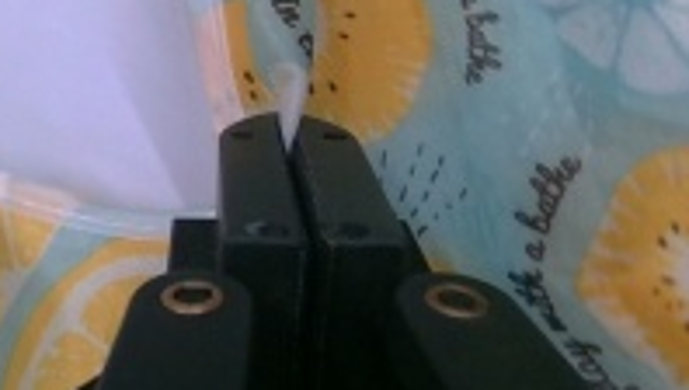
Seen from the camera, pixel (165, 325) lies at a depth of 0.067 metres.
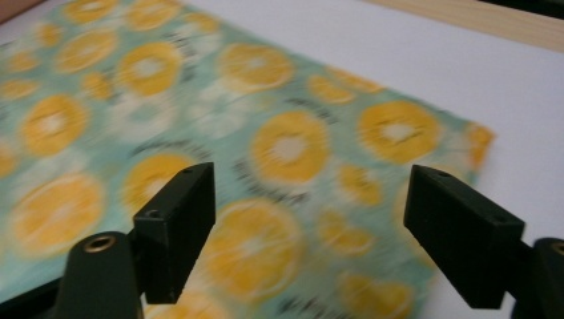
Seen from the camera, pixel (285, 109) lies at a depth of 0.201 metres.
